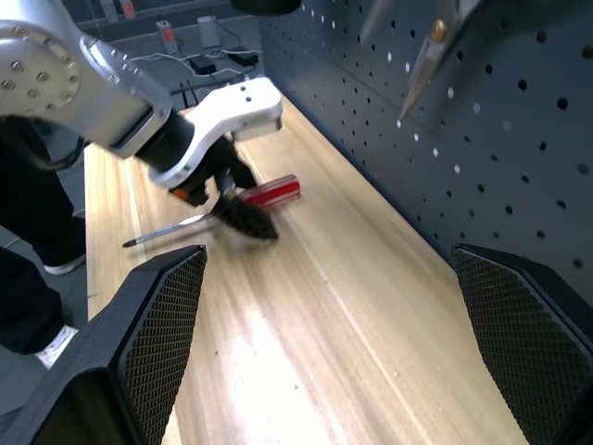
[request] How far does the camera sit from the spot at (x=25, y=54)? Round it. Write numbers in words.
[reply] seven inches
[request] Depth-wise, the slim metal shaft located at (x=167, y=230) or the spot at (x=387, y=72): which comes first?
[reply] the spot at (x=387, y=72)
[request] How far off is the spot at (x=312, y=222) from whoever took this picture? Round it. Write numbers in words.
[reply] fourteen inches
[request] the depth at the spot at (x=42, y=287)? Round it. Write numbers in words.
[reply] thirty-five inches
